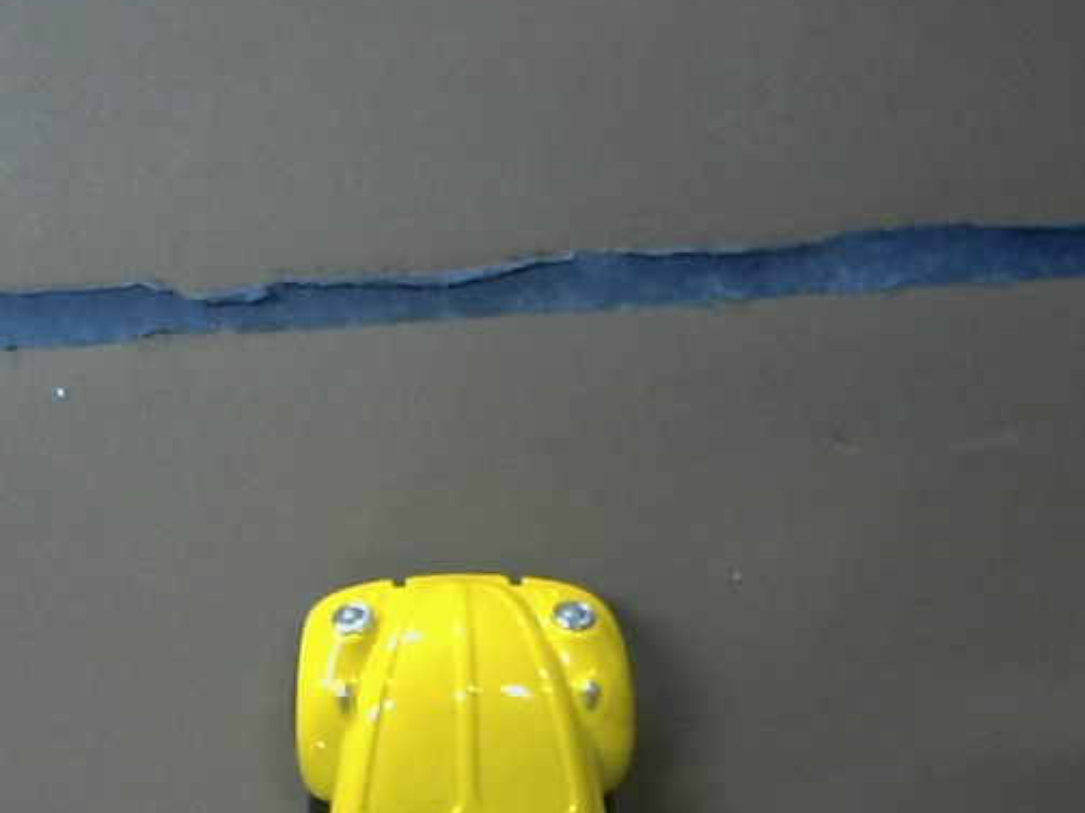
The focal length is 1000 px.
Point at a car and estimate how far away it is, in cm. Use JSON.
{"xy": [467, 697], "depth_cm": 12.6}
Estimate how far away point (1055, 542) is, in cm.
15.3
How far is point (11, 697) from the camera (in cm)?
16.2
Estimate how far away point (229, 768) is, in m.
0.160
